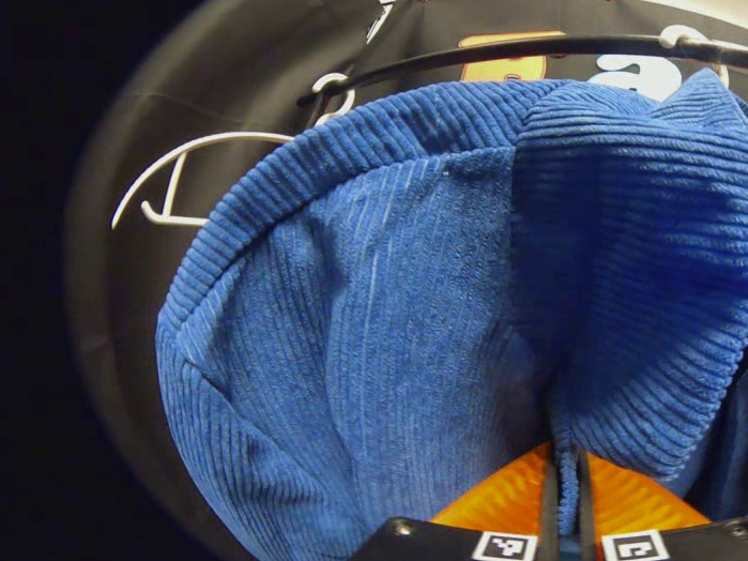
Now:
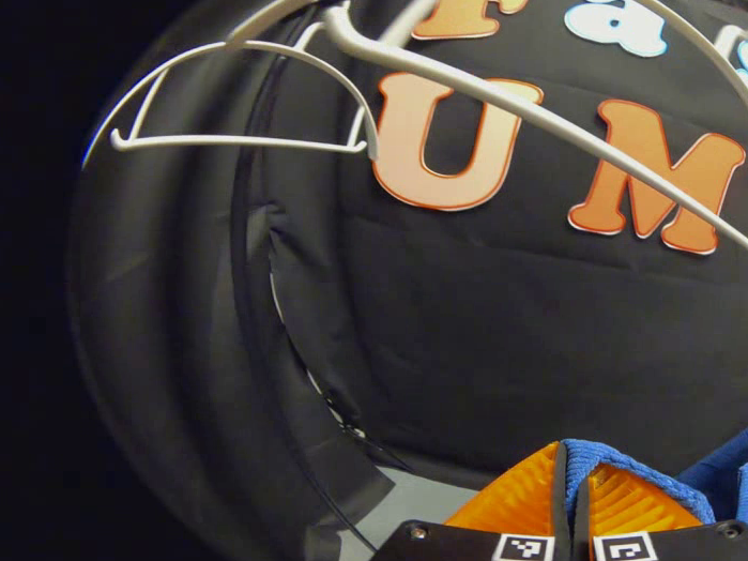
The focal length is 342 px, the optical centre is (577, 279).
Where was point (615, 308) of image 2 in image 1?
hidden
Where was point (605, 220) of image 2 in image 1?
hidden
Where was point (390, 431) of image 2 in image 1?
hidden
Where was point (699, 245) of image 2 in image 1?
hidden
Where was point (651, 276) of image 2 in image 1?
hidden
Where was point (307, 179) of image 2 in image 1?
hidden
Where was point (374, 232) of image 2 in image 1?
hidden
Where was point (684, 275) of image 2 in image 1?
hidden
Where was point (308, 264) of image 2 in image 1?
hidden
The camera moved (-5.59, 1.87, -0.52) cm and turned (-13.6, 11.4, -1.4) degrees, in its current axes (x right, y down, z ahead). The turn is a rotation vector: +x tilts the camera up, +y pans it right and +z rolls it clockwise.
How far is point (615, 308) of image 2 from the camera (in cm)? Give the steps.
In image 1: hidden, so can't triangulate
Depth ≈ 75.4 cm
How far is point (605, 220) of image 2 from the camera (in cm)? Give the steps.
In image 1: hidden, so can't triangulate
Depth ≈ 67.5 cm
